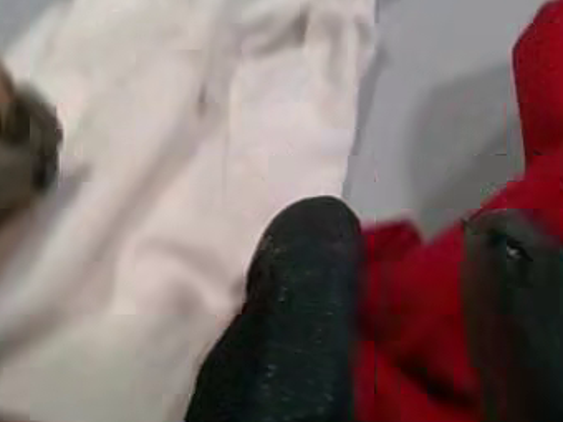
### Between the point at (419, 158) and the point at (257, 358), which is nearer the lens?
Looking at the point at (257, 358) and the point at (419, 158), the camera sits closer to the point at (257, 358).

### Find the depth of the point at (222, 417). I need it in inches.
Along the camera's viewing axis, the point at (222, 417) is 2.4 inches out.

### how far is it the point at (317, 146) to the point at (222, 417)
I need it in inches.
Measured point to point, the point at (317, 146) and the point at (222, 417) are 7.1 inches apart.

